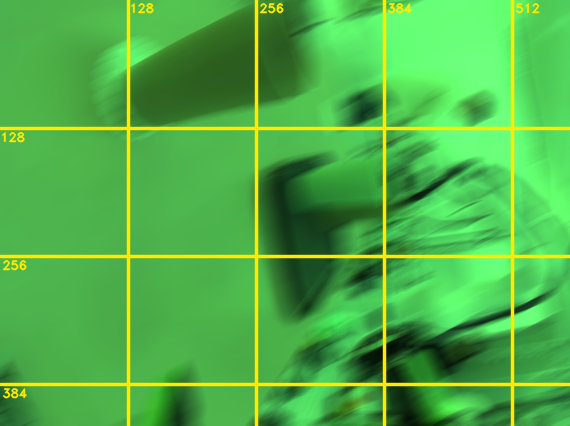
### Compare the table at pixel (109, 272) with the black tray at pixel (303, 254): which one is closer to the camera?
the table

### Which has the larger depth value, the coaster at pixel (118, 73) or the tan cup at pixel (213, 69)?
the coaster

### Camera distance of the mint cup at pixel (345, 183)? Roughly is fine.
67 cm

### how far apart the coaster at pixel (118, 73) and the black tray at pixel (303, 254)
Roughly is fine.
45 cm

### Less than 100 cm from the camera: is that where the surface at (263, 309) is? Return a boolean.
true

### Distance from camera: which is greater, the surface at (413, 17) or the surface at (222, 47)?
the surface at (413, 17)

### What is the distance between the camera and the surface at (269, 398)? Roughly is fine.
50 cm

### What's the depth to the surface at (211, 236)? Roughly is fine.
44 cm

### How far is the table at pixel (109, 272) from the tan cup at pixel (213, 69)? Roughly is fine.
18 cm

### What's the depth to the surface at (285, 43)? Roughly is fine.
33 cm

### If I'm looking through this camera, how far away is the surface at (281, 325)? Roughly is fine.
57 cm

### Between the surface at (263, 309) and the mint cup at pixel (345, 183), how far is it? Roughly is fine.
27 cm

